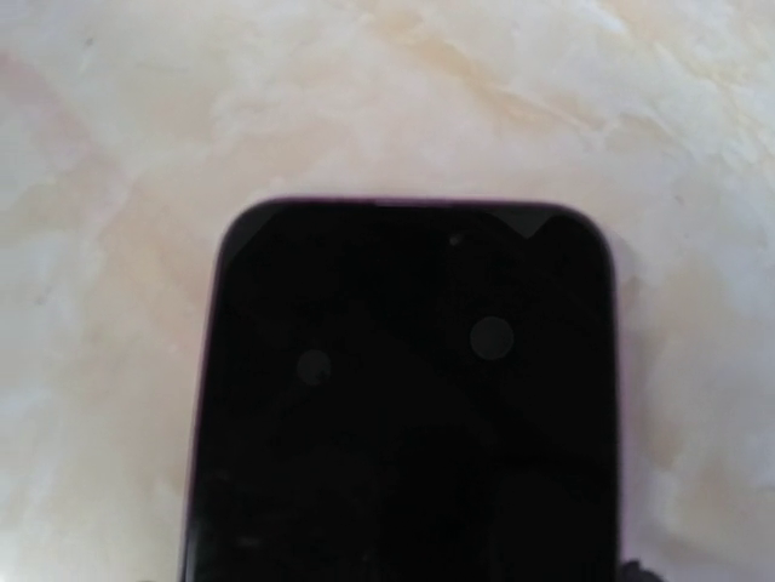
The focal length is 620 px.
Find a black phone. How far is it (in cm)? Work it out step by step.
Position in the image: (407, 417)
Edges: (201, 391), (615, 391)
Span in pixels = 615 - 201 = 414 px
True span: about 6.9 cm
Distance = focal length * true span / span in pixels = 620 * 6.9 / 414 = 10.3 cm
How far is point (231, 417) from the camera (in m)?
0.100
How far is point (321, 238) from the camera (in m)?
0.108
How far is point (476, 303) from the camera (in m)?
0.101
